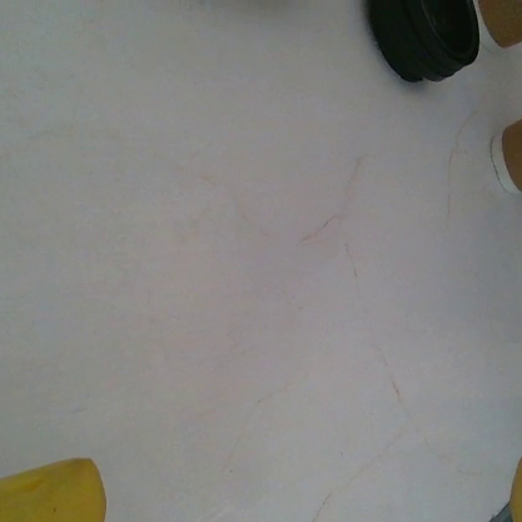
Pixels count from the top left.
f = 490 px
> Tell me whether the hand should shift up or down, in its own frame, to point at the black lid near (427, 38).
Move the gripper up.
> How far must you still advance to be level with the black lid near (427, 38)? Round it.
30 centimetres ahead.
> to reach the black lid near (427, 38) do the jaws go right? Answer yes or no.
Yes
